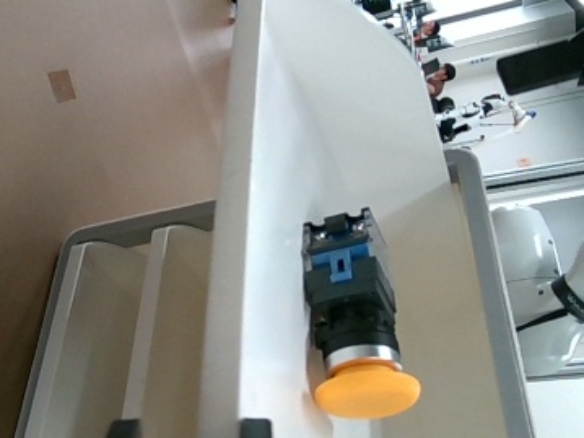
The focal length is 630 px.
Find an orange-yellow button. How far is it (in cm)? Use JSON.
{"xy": [365, 389], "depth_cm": 23.7}
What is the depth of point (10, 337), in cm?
39.2
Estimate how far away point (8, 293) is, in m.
0.397
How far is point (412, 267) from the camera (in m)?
0.361
